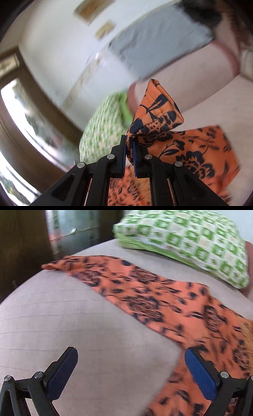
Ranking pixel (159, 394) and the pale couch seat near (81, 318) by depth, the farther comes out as the pale couch seat near (81, 318).
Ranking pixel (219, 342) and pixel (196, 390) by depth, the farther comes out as pixel (219, 342).
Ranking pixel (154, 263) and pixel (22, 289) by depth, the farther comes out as pixel (154, 263).
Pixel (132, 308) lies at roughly twenty-three centimetres from the camera.
